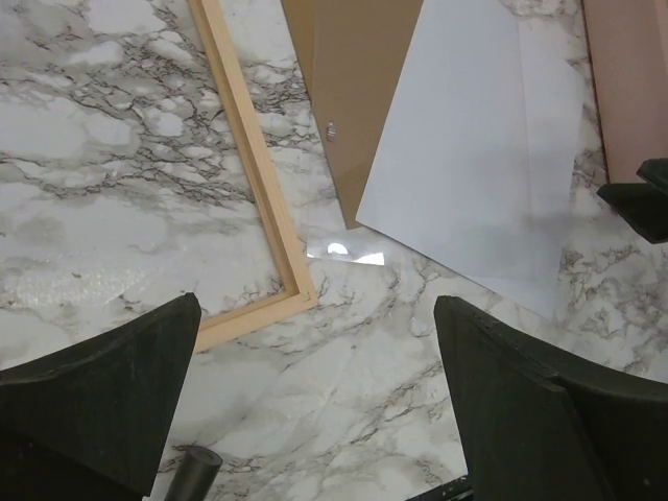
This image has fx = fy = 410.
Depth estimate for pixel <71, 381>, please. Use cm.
It's about 7.6 cm away.
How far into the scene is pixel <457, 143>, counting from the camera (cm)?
Somewhere near 47.9 cm.
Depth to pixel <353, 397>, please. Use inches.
I'd estimate 14.7 in.
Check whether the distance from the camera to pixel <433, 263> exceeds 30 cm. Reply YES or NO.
YES
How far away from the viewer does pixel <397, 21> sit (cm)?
Somewhere near 46.7 cm.
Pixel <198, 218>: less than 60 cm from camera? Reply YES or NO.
YES
